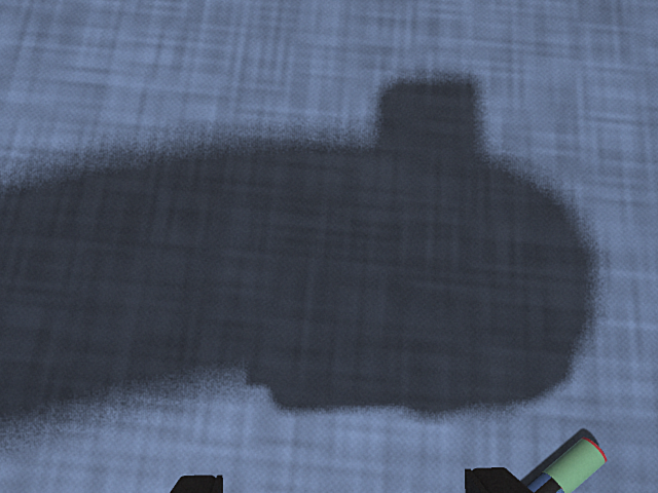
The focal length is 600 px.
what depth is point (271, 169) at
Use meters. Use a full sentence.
Looking through the camera, point (271, 169) is about 0.248 m away.
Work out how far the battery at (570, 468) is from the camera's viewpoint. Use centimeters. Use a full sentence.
The camera is separated from the battery at (570, 468) by 21.0 cm.
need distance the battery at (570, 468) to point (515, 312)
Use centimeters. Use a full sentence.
The estimated distance from point (515, 312) to the battery at (570, 468) is 5.8 cm.
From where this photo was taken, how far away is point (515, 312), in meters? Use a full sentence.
Seen from the camera, point (515, 312) lies at a depth of 0.236 m.
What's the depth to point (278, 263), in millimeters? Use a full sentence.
Point (278, 263) is at a depth of 235 mm.
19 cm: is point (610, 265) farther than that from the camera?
Yes.
